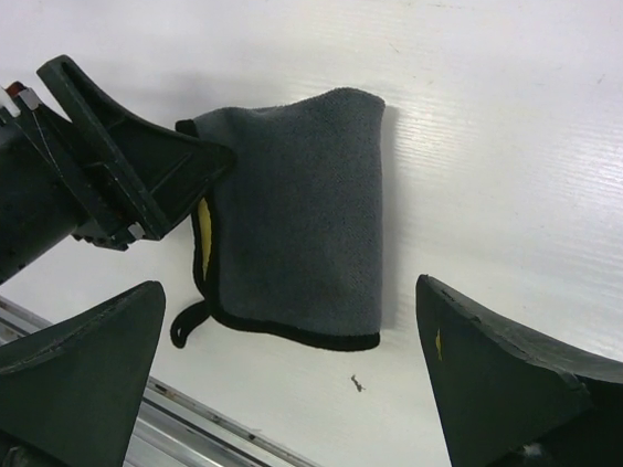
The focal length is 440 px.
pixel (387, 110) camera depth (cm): 27.3
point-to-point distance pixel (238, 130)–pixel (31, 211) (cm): 12.7
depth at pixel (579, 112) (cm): 23.4
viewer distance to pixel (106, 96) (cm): 21.7
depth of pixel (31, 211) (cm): 20.4
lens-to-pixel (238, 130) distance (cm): 28.0
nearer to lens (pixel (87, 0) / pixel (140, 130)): pixel (140, 130)
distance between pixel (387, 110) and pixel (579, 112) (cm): 10.5
